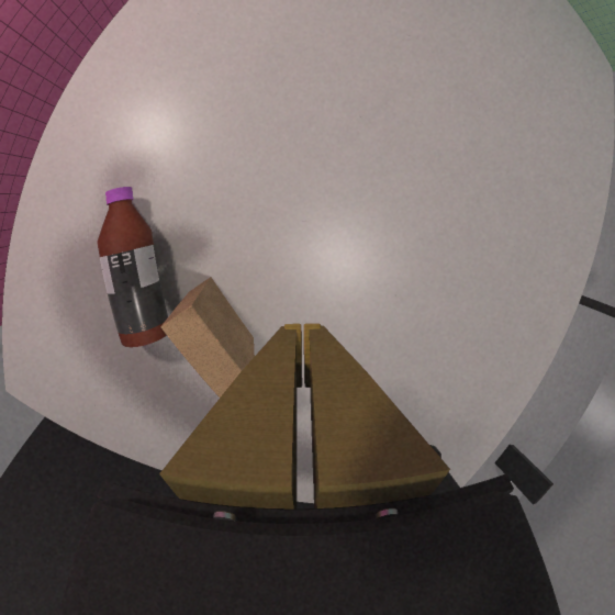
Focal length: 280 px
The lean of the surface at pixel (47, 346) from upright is 90°.
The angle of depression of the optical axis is 69°.
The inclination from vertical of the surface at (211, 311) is 0°.
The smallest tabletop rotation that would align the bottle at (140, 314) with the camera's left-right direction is 85°.
